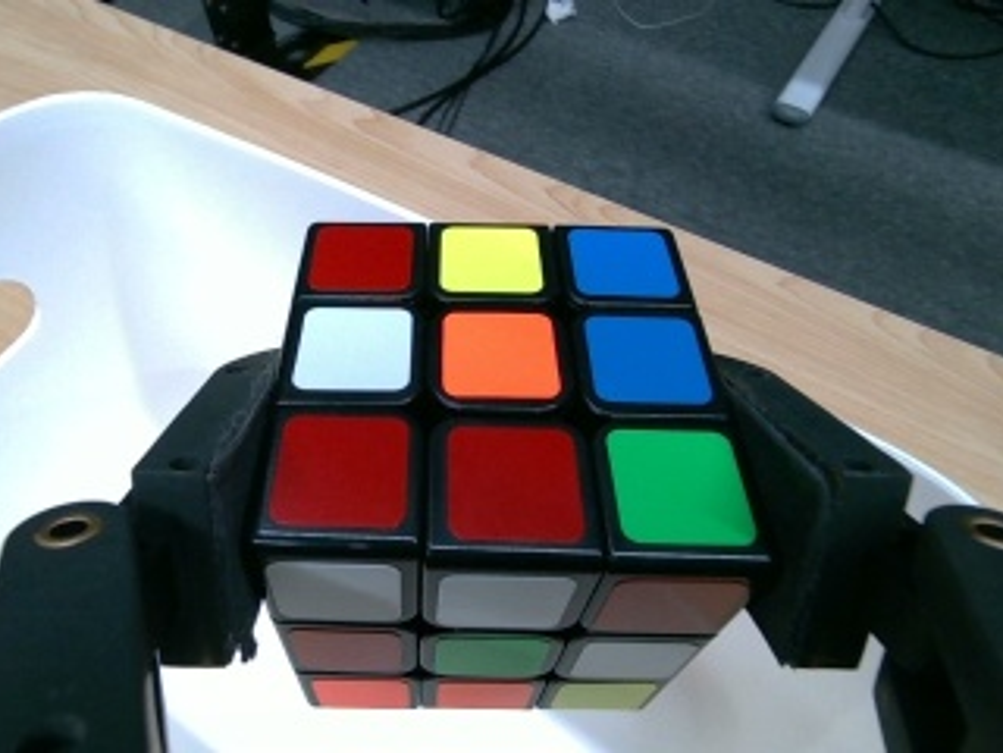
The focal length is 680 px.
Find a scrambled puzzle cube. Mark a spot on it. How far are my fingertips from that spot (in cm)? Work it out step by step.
Where the fingertips would meet: at (485, 415), depth ~ 11.2 cm
Scrambled puzzle cube: at (506, 472), depth ~ 7.9 cm
Forward = object depth - fingertip depth = 7.9 - 11.2 = -3.3 cm
Right of the fingertips ~ 0.0 cm
Down from the fingertips ~ 0.5 cm
Total distance = sqrt(forward**2 + right**2 + down**2) = sqrt((-3.3)**2 + 0.0**2 + 0.5**2) = 3.3 cm
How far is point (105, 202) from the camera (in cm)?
20.9
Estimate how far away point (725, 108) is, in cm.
129.5
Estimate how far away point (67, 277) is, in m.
0.217
